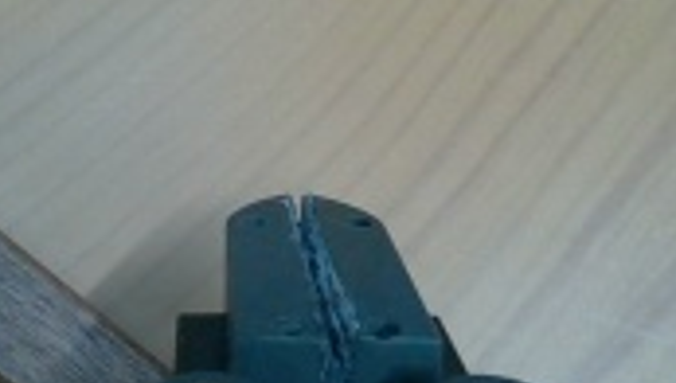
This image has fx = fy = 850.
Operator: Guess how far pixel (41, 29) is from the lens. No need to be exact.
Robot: ~12 cm
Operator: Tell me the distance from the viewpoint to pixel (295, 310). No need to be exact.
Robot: ~8 cm
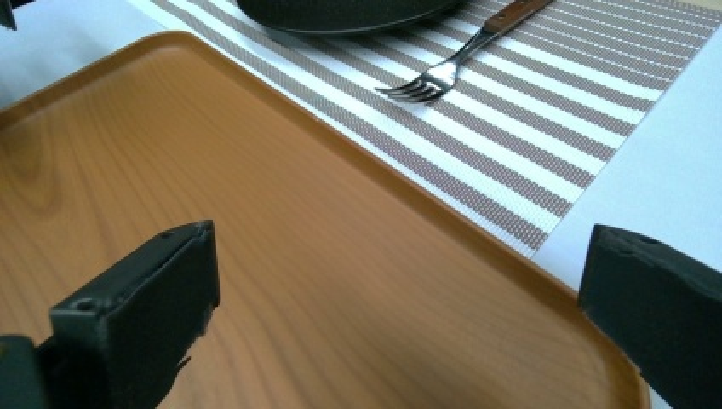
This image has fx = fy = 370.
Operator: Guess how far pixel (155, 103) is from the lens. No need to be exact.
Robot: ~26 cm
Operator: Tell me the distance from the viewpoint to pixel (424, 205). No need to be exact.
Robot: ~18 cm
